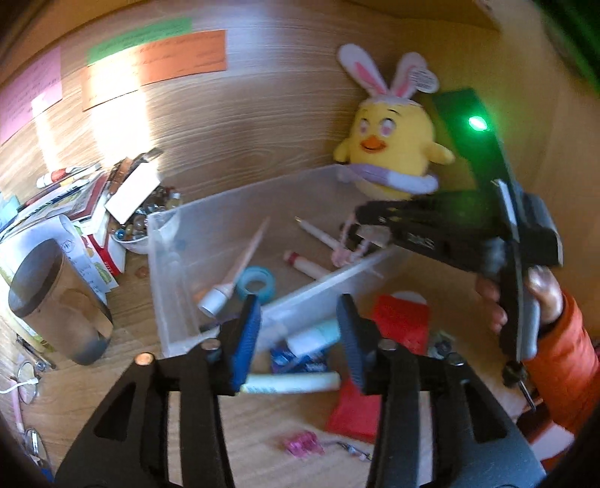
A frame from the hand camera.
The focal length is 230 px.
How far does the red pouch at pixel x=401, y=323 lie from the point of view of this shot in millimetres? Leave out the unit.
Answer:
177
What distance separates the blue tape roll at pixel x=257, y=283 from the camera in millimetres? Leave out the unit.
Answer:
232
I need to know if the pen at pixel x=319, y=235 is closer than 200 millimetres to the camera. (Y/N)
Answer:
N
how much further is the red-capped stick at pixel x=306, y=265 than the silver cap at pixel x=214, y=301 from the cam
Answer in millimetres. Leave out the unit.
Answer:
46
